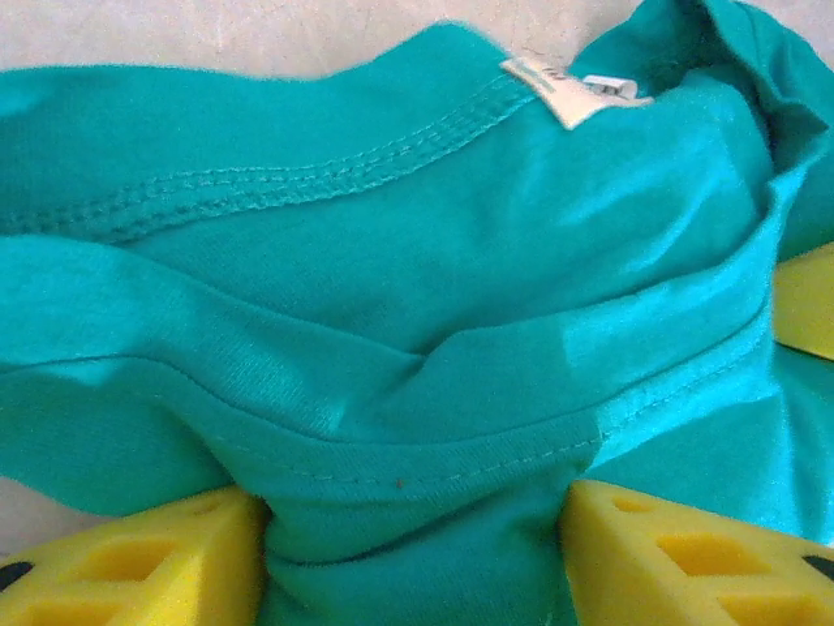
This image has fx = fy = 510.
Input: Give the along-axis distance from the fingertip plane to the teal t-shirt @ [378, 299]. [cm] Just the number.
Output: 1.5
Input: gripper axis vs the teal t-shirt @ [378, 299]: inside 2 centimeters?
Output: no
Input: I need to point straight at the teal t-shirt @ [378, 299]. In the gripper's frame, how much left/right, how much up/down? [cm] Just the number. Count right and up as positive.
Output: (-0.6, 3.5)
